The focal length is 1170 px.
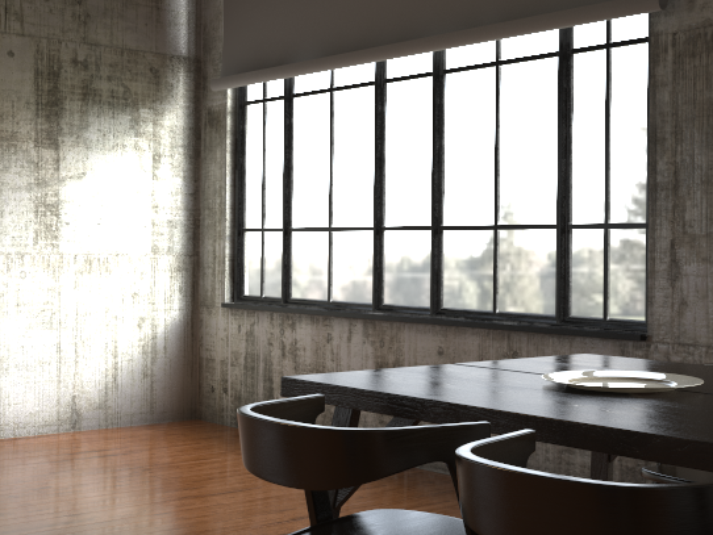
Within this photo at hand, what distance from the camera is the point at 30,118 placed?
29.5ft

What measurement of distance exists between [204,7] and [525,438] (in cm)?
763

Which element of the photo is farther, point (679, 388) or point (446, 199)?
point (446, 199)

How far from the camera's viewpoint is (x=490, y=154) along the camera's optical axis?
7361 mm

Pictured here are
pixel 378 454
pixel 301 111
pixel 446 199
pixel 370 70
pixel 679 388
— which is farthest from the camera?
pixel 301 111

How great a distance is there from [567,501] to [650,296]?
13.5 ft

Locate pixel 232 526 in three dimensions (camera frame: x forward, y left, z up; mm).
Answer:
(6115, 641, -1342)

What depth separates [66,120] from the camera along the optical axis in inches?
361

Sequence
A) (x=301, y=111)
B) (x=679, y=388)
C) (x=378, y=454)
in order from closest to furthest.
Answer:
(x=378, y=454)
(x=679, y=388)
(x=301, y=111)

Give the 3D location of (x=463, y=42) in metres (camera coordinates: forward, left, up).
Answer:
(7.20, -0.67, 1.40)

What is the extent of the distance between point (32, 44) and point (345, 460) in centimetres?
685

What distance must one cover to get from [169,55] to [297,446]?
717 centimetres

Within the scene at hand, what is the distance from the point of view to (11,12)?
8.87 metres

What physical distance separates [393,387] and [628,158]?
3.24 m

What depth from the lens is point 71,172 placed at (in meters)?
9.20

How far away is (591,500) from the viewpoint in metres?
2.28

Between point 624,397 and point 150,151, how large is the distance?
22.1ft

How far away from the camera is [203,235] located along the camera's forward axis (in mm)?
9882

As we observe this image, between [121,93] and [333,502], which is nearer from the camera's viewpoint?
[333,502]

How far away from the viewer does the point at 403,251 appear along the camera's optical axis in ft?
26.3

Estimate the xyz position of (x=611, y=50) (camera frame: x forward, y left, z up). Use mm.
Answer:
(6594, -1459, 1244)

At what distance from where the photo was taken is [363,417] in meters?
8.20

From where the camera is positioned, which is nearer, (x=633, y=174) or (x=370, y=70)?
(x=633, y=174)
